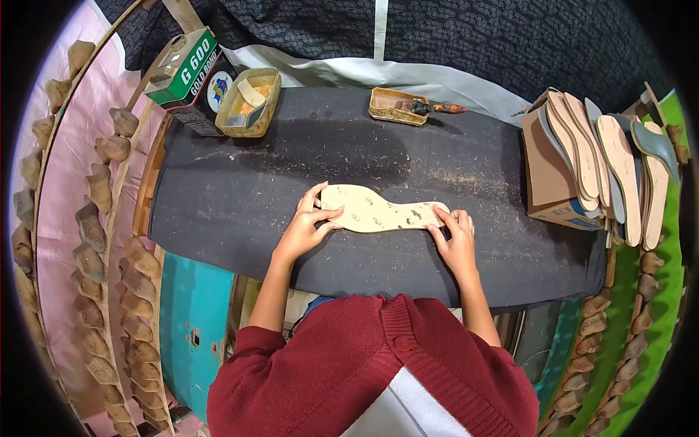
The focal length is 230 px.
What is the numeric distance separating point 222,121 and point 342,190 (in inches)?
12.92

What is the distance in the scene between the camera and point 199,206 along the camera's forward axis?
43.8 cm

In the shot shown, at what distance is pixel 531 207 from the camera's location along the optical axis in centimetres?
40.2

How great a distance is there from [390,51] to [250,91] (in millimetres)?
402

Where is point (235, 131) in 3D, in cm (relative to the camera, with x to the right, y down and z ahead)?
(-25.1, -17.9, 40.0)

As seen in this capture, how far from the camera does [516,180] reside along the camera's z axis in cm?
46.2

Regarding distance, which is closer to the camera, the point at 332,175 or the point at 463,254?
the point at 463,254

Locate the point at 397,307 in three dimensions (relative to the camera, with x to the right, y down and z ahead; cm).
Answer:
(5.7, 12.2, 27.9)

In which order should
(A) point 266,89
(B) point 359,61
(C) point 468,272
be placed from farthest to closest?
1. (B) point 359,61
2. (A) point 266,89
3. (C) point 468,272

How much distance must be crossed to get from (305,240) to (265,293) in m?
0.12

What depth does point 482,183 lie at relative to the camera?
0.47 metres

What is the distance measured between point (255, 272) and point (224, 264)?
82 mm

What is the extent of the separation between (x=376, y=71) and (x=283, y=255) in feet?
1.98

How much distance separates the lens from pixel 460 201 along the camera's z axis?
0.43 meters

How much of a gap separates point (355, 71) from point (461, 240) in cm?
58.3

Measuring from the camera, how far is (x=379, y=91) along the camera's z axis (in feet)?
1.45

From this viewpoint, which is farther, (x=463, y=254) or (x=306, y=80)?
(x=306, y=80)

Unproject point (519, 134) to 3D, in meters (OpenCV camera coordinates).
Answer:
(0.447, -0.222, 0.456)

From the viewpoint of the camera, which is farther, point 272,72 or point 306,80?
point 306,80

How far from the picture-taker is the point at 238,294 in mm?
971

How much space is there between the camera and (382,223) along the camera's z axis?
0.41 metres

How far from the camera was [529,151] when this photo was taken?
1.232 ft

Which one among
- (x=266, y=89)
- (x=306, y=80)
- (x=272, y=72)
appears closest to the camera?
(x=272, y=72)
